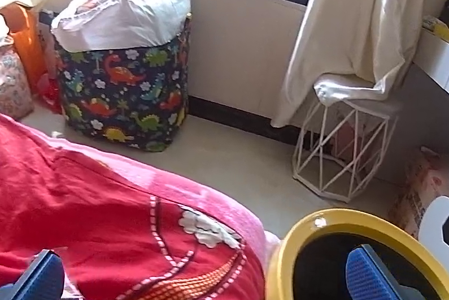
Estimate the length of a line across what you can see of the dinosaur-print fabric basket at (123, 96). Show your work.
True size ≈ 50.4 cm
Opposite edges: (61, 101), (187, 82)
Size in the image = √((187 − 61)² + (101 − 82)²) = 127 px
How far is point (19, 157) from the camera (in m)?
0.374
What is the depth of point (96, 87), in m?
1.185
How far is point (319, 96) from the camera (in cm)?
117.3
